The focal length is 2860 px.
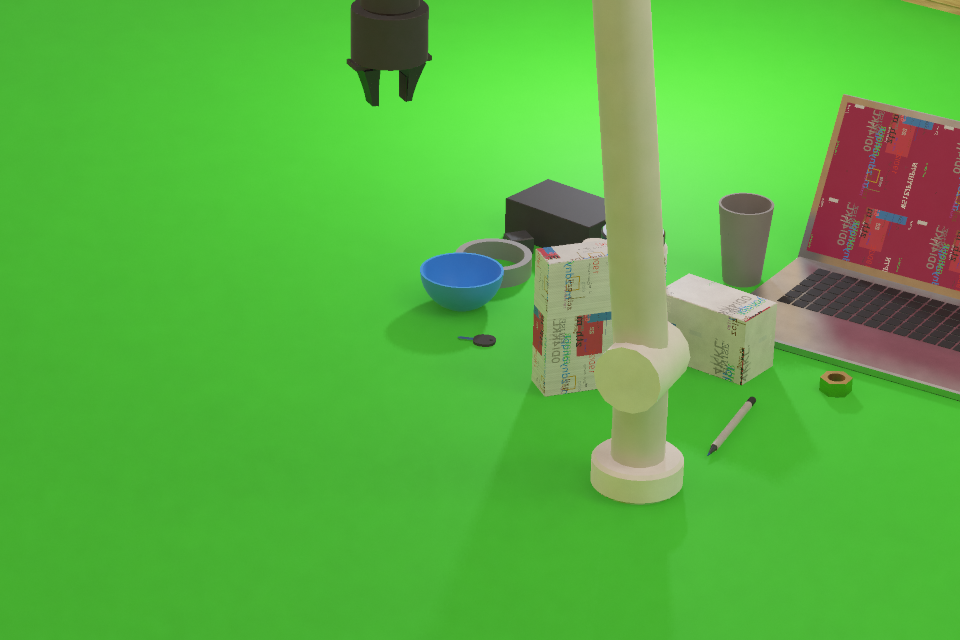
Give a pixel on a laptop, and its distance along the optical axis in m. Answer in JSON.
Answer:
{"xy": [880, 252], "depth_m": 3.494}

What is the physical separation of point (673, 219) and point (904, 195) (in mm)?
326

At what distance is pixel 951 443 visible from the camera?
3.138 m

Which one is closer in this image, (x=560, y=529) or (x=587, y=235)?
(x=560, y=529)

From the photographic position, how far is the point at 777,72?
163.26 inches

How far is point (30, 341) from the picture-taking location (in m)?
3.318

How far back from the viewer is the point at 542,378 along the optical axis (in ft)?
10.552

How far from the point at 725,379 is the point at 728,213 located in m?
0.268

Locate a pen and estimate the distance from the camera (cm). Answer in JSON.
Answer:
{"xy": [732, 425], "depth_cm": 314.9}

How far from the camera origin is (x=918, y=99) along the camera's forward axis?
4.062 meters

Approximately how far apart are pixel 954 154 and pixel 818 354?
338 millimetres

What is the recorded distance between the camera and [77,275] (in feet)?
11.422

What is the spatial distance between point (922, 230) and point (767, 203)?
190 millimetres

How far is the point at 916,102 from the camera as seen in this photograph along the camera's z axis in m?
4.051

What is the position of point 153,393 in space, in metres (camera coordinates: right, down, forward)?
(-0.366, 0.082, 3.207)

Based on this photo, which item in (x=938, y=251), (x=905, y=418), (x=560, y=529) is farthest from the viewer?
(x=938, y=251)

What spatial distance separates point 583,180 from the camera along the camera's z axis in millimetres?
3776

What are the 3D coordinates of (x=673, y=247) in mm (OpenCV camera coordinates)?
(243, -91, 3590)

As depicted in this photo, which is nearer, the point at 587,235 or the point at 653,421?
the point at 653,421
